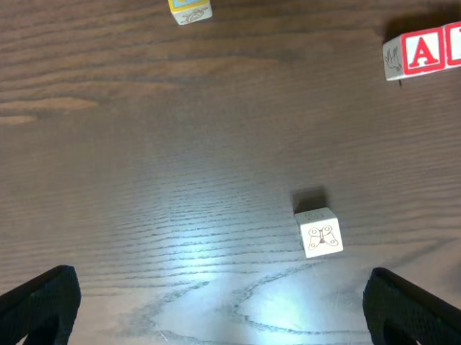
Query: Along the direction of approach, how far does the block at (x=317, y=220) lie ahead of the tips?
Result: 13.5 cm ahead.
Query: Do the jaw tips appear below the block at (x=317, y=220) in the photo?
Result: Yes.
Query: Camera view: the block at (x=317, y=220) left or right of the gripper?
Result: I'm going with right.
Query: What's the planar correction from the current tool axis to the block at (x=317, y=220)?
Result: You'd move 7.9 cm right and 7.1 cm down.
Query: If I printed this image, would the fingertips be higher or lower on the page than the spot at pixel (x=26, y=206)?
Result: In the image, the fingertips appear lower than the spot at pixel (x=26, y=206).
